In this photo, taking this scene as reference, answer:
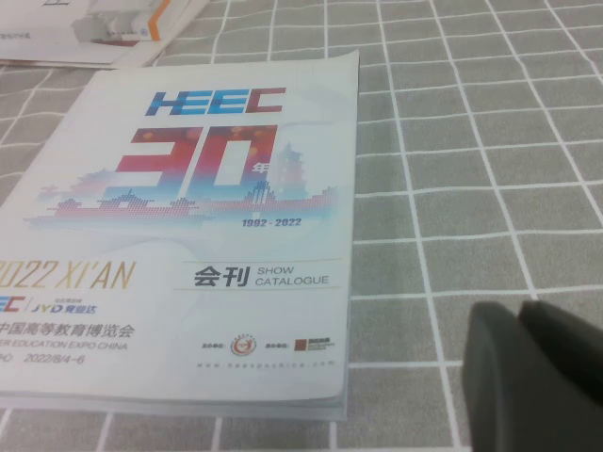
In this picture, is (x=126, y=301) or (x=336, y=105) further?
(x=336, y=105)

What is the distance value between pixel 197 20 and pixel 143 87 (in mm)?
129

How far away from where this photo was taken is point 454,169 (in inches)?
12.33

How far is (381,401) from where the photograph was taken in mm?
218

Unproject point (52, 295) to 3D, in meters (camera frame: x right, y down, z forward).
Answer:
(-0.112, 0.029, 0.266)

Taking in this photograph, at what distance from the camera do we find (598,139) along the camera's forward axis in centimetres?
31.3

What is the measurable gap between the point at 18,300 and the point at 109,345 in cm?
5.8

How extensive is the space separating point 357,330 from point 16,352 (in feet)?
0.48

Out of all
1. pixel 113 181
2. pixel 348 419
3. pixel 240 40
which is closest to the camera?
pixel 348 419

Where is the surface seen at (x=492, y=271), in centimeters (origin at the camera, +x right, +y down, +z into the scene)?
(8.9, 1.8, 25.7)

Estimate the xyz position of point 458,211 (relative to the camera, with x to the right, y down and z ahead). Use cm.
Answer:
(8.3, -1.1, 28.8)

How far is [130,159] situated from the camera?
33.7 cm

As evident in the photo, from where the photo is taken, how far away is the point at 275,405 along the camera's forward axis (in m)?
0.21

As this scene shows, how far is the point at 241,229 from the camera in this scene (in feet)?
0.92

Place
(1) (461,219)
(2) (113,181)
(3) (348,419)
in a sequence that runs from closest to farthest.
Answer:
(3) (348,419) → (1) (461,219) → (2) (113,181)

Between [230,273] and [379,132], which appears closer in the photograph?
[230,273]

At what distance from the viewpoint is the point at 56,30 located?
1.573ft

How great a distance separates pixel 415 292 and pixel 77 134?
239mm

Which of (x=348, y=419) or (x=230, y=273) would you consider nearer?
(x=348, y=419)

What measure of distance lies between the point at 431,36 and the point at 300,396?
12.29 inches

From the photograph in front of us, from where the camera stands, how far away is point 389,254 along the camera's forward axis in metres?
0.27

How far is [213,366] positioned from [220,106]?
19.5 centimetres

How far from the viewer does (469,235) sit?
0.900ft
